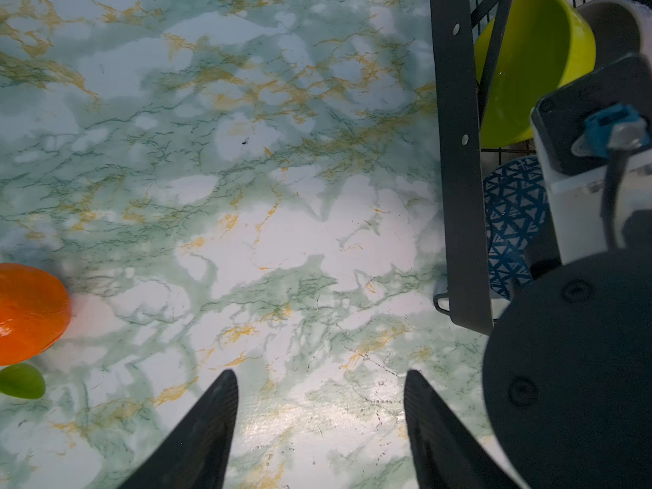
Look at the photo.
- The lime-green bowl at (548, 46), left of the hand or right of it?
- Right.
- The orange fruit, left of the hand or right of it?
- Left.
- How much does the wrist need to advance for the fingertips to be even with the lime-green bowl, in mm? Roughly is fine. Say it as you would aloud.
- One hundred ninety-four millimetres.
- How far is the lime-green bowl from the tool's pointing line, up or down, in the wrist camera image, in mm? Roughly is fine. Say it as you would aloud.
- Up one hundred twelve millimetres.
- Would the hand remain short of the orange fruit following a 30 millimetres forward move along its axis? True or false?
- True.
